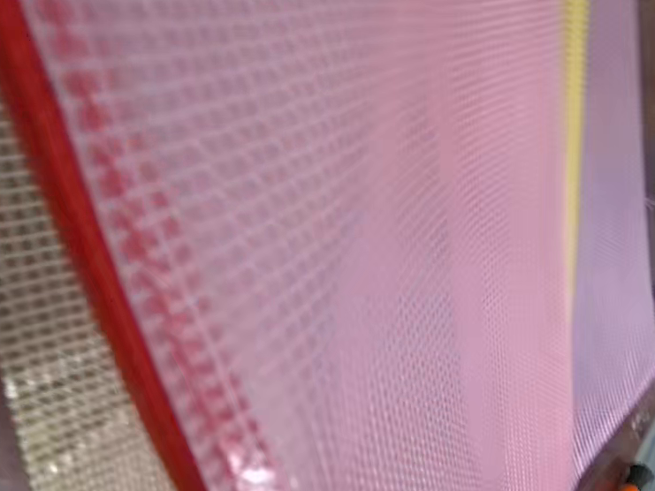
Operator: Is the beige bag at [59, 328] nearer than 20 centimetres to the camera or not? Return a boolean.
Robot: True
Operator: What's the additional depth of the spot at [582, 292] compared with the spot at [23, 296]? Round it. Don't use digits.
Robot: Seventeen centimetres
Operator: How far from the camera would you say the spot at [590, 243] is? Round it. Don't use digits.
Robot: Twenty-nine centimetres
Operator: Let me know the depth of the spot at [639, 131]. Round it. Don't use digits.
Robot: Thirty-three centimetres
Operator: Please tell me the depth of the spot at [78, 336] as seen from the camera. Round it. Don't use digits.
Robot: Thirteen centimetres
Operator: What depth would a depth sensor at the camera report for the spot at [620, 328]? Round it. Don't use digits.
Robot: Thirty-three centimetres
